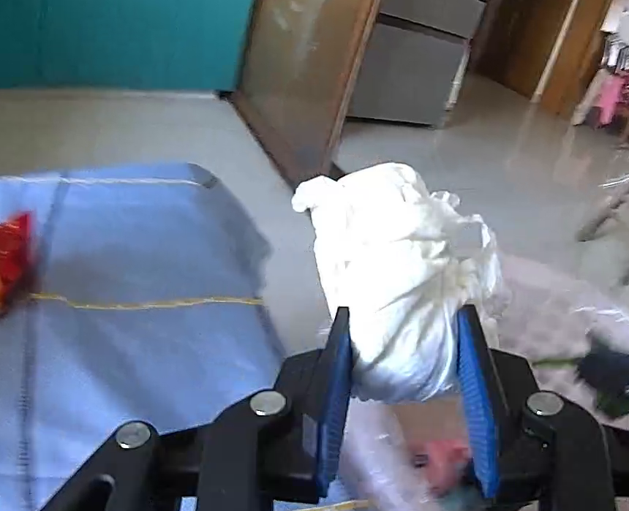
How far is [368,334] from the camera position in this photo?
0.336 ft

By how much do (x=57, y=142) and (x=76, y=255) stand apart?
118.5cm

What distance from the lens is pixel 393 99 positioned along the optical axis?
195.7cm

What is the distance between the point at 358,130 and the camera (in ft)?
6.188

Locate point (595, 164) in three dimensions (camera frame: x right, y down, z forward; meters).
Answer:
(1.883, -0.599, 2.568)

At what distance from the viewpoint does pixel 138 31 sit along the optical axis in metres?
1.437

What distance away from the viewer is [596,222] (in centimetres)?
147.4

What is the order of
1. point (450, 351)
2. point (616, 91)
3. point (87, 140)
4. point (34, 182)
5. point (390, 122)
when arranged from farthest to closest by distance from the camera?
point (616, 91) → point (390, 122) → point (87, 140) → point (34, 182) → point (450, 351)

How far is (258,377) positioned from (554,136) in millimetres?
3349

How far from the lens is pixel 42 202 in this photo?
1.084ft

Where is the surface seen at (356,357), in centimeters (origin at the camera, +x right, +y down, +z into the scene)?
(0.9, 2.4, 10.5)

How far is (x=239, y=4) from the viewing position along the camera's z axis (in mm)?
1537

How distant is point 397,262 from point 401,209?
15 mm

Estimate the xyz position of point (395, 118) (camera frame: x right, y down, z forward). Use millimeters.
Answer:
(372, -645, 2034)

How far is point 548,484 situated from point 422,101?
85.56 inches

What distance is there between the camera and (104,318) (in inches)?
10.18

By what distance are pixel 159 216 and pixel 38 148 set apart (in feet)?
3.719

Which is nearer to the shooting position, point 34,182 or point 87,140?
point 34,182

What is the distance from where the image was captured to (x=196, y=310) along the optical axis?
0.283 metres

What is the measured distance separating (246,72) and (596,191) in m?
1.903

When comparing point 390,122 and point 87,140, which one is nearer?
point 87,140

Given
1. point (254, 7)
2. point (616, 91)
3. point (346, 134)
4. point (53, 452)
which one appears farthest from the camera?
point (616, 91)

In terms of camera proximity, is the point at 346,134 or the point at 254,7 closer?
the point at 254,7
